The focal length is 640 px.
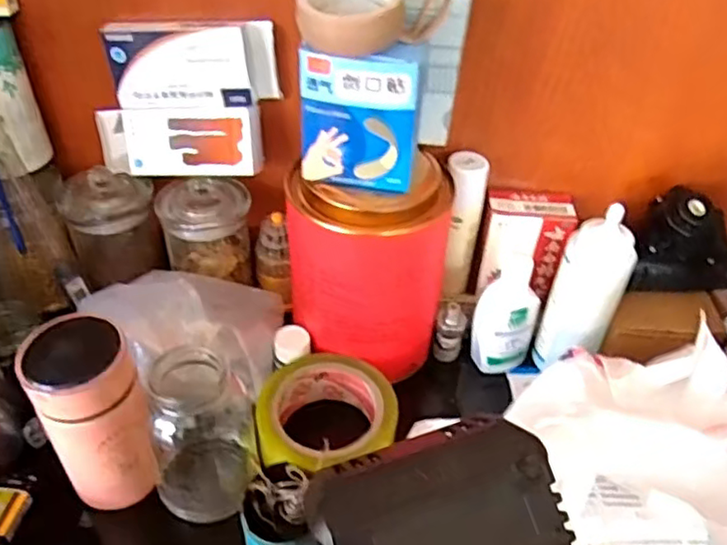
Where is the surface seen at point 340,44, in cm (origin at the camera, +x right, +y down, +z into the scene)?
(-1.4, -13.8, 38.5)

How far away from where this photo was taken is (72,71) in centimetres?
52.6

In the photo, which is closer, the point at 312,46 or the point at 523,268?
the point at 312,46

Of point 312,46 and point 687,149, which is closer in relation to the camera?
point 312,46

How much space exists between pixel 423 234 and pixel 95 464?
0.281m

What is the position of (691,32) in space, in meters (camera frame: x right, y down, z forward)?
(0.243, -0.177, 0.471)

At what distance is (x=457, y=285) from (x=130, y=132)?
307 mm

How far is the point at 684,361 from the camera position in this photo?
41.5 cm

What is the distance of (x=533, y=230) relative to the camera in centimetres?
53.3

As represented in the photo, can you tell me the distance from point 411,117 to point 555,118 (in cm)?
17.0

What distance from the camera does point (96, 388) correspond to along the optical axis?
1.256 ft

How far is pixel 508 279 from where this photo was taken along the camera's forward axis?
1.708 ft

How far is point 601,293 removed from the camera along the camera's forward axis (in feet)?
1.653

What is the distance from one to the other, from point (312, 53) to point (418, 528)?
0.284 m

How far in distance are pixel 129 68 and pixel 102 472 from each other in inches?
11.82

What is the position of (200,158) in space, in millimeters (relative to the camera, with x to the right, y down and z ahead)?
(-132, -93, 517)

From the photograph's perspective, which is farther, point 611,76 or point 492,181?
point 492,181

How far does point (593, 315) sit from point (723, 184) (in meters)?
0.167

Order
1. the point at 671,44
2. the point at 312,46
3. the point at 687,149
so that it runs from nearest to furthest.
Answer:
the point at 312,46, the point at 671,44, the point at 687,149

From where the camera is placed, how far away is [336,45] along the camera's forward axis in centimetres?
38.6

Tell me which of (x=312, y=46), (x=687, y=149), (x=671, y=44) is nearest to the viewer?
(x=312, y=46)

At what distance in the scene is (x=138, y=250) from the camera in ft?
1.898

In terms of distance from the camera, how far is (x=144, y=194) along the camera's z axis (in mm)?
560
